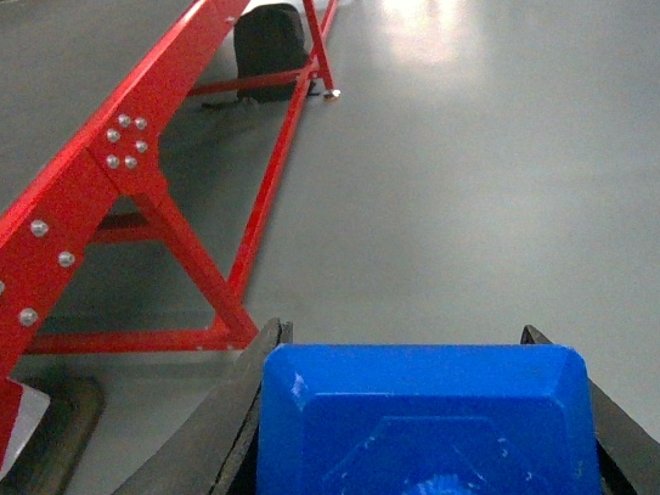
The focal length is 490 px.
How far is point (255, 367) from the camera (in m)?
0.081
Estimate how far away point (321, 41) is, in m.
2.151
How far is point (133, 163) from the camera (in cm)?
75.9
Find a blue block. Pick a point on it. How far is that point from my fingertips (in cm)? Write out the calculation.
Where the fingertips would meet: pixel (409, 325), depth ≈ 10.0 cm
Blue block: pixel (398, 418), depth ≈ 6.0 cm
Ahead = object depth - fingertip depth = 6.0 - 10.0 = -4.0 cm
Right of the fingertips ≈ -0.5 cm
Down from the fingertips ≈ 0.3 cm
Total distance = sqrt(ahead^2 + right^2 + down^2) = sqrt((-4.0)^2 + (-0.5)^2 + 0.3^2) = 4.0 cm
